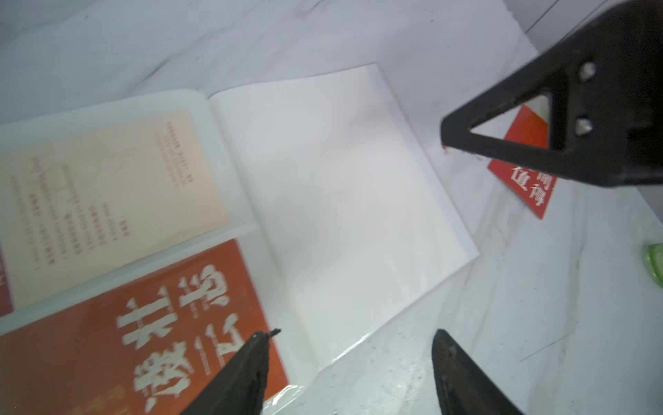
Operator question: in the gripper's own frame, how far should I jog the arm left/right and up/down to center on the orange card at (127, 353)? 122 mm left and 41 mm down
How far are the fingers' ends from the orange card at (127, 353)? 131 mm
